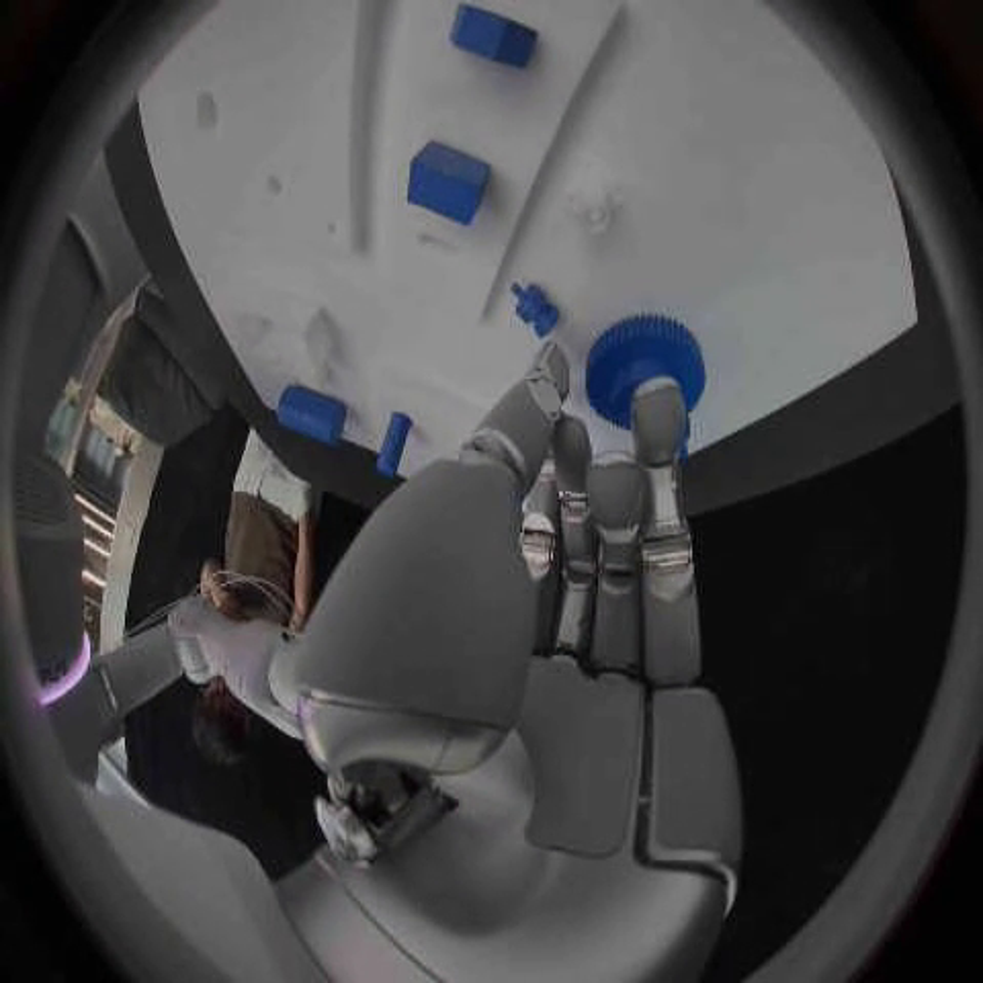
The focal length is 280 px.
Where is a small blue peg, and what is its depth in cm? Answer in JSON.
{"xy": [533, 308], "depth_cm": 10.5}
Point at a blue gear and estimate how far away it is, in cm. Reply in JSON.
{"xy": [646, 367], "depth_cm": 10.7}
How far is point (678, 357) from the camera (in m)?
0.100
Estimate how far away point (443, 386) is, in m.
0.177
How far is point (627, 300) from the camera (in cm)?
10.0
